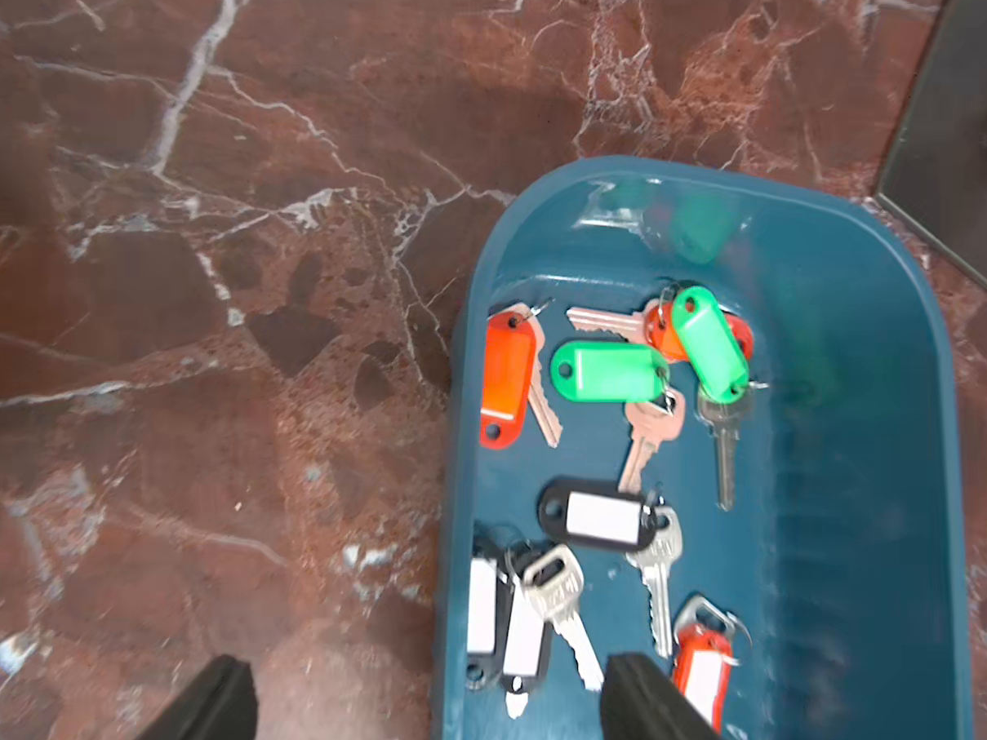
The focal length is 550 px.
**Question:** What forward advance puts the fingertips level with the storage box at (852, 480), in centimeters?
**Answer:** 10.6 centimeters.

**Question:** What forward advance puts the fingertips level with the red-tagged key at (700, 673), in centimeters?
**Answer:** 8.2 centimeters.

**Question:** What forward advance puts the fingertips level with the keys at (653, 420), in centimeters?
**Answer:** 13.1 centimeters.

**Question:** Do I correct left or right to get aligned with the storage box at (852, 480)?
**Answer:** Right.

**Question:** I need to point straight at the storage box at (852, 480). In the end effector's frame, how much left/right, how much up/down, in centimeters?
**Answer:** Right by 16.1 centimeters, down by 4.0 centimeters.

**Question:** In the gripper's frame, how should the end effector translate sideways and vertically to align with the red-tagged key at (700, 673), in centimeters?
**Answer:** Right by 10.9 centimeters, down by 11.1 centimeters.

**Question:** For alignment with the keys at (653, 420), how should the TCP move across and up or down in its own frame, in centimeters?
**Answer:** Right by 9.3 centimeters, down by 3.1 centimeters.

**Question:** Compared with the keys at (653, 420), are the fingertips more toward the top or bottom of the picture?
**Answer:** Bottom.

